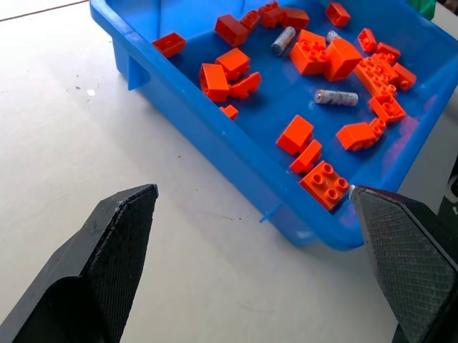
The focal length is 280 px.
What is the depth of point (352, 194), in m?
0.101
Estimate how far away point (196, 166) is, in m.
0.211
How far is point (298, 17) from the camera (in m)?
0.320
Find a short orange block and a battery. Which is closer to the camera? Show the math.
Short orange block: pixel (322, 182), depth ≈ 20.7 cm
Battery: pixel (323, 96), depth ≈ 27.2 cm
Depths: 20.7 < 27.2
Closer to the camera: short orange block
